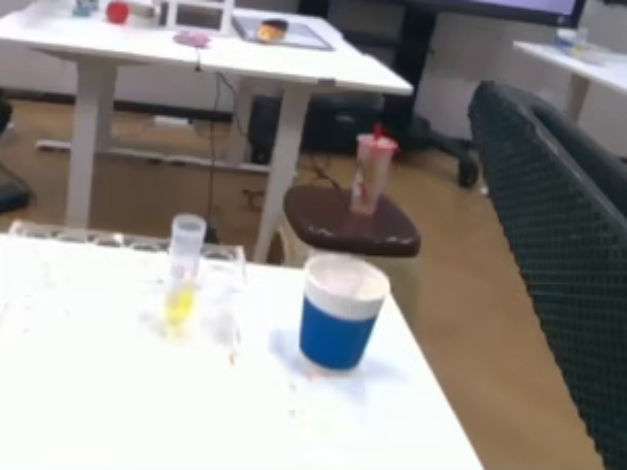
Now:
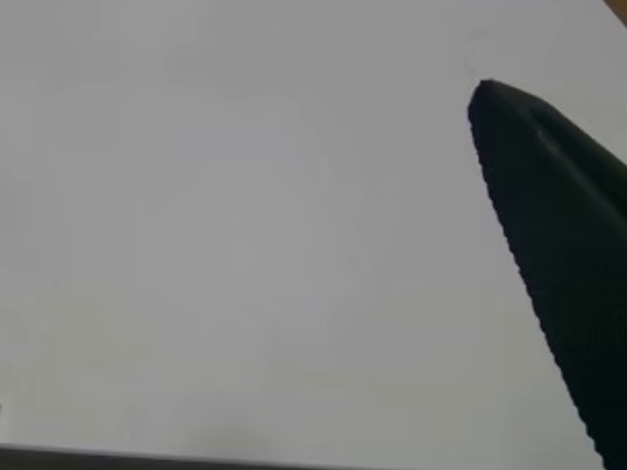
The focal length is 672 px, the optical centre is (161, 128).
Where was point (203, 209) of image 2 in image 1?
out of view
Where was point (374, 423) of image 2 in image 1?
out of view
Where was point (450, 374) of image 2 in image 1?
out of view
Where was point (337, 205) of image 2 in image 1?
out of view
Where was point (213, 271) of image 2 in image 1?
out of view
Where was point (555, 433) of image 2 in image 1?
out of view
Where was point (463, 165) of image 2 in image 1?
out of view
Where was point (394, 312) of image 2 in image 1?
out of view
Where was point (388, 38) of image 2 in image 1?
out of view
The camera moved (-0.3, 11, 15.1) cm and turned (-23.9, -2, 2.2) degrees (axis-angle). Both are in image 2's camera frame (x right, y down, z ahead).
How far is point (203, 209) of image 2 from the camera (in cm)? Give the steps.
Match in image 1: out of view, so can't triangulate
Depth by eye ≈ 28.8 cm
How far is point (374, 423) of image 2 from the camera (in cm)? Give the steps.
Match in image 1: out of view, so can't triangulate
Depth by eye ≈ 22.5 cm
